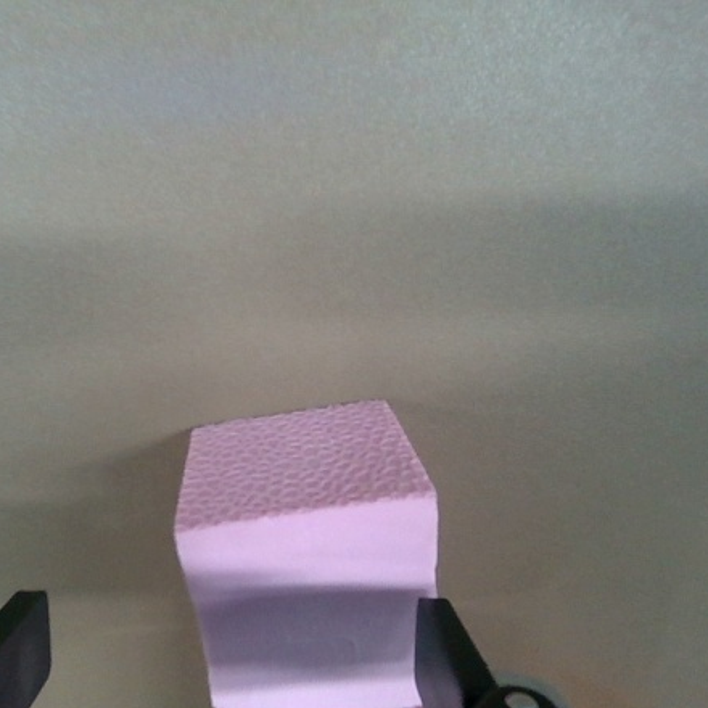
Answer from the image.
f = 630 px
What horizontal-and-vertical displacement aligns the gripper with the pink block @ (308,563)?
right by 19 mm; up by 25 mm

